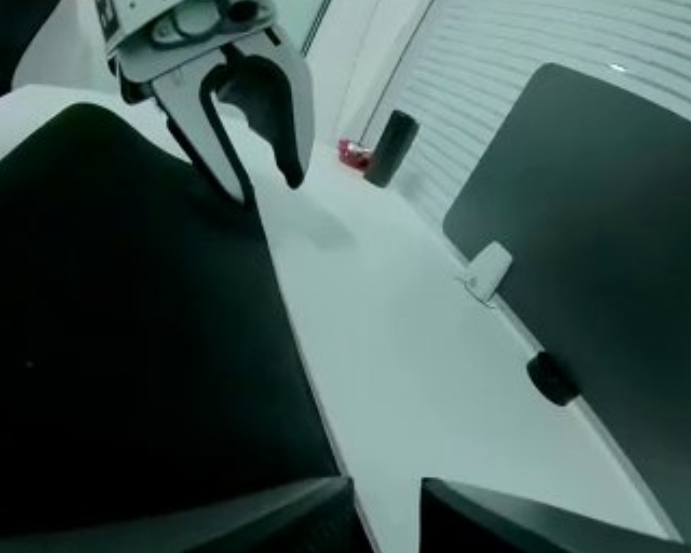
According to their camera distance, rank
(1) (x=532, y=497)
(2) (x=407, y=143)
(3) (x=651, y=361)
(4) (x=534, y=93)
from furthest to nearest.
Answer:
(2) (x=407, y=143), (4) (x=534, y=93), (3) (x=651, y=361), (1) (x=532, y=497)

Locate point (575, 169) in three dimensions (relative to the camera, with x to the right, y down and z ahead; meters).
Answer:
(0.208, -0.106, 0.256)

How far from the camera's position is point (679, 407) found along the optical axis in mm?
153

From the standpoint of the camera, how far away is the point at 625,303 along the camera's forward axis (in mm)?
205

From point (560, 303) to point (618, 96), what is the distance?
20.2cm

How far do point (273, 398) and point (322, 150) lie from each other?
513mm

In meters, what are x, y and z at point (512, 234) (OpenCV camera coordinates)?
(0.171, -0.047, 0.312)

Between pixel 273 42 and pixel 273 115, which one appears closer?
pixel 273 42

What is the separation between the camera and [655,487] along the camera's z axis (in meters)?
0.152

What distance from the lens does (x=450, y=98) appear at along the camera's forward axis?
472 mm

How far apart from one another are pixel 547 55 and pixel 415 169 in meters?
0.258

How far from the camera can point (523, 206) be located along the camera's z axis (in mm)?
304

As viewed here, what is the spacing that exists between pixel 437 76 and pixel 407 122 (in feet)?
0.430

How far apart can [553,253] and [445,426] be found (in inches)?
7.91

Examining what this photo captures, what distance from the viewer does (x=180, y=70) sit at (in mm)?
178

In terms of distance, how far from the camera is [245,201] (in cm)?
21.6

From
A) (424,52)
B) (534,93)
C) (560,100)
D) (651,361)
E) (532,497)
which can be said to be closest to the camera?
(532,497)

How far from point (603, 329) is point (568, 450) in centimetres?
10.5

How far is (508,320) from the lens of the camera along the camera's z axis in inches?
12.25

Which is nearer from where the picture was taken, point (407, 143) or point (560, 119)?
point (560, 119)

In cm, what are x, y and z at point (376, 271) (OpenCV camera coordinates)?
(2.8, -0.5, 29.2)

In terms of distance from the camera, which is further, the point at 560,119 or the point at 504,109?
the point at 504,109

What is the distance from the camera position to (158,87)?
17.5 cm
